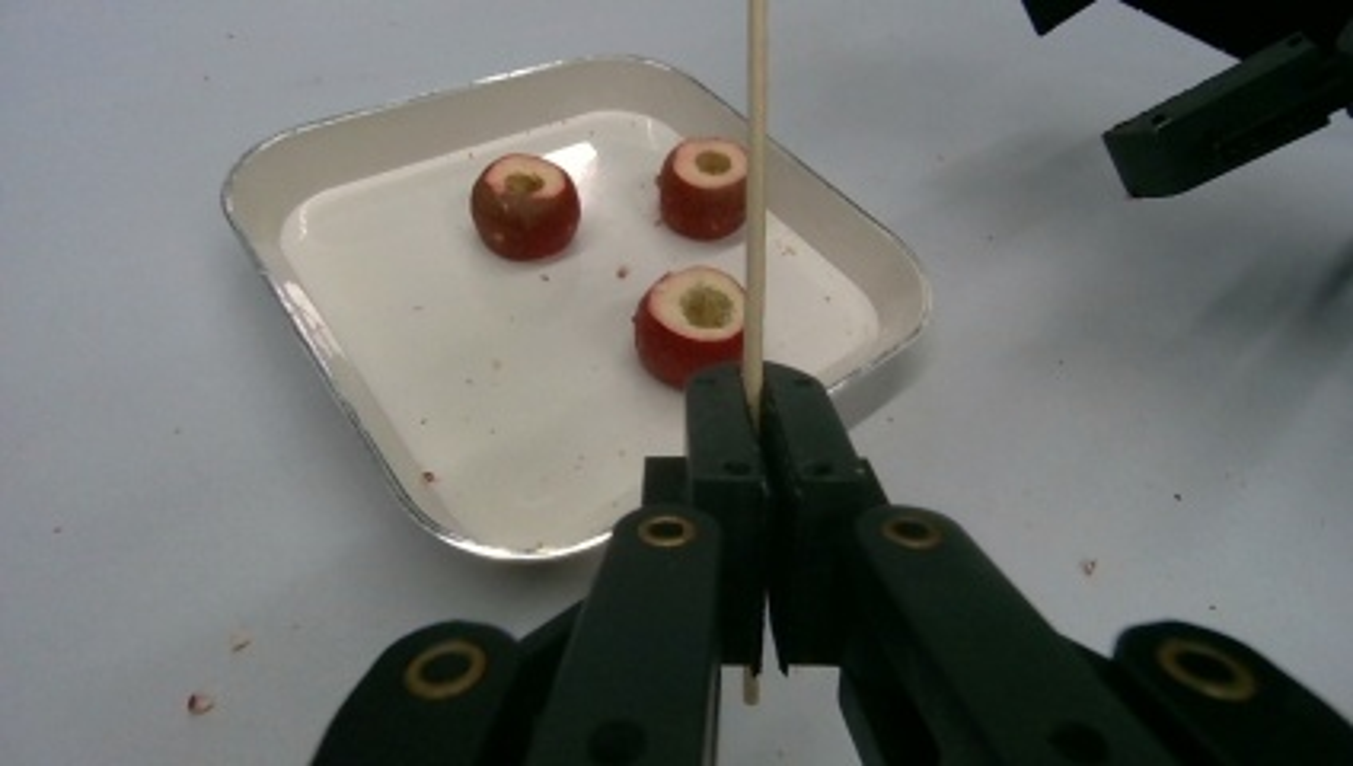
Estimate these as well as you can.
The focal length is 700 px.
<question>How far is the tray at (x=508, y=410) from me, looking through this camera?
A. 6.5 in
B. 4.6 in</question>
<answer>A.</answer>
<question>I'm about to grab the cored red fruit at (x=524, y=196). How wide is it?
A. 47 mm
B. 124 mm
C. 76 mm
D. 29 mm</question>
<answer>D.</answer>
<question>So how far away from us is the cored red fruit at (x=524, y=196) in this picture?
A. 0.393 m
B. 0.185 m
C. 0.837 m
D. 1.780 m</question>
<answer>B.</answer>
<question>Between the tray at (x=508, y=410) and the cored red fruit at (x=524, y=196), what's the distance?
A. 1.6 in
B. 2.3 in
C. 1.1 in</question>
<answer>B.</answer>
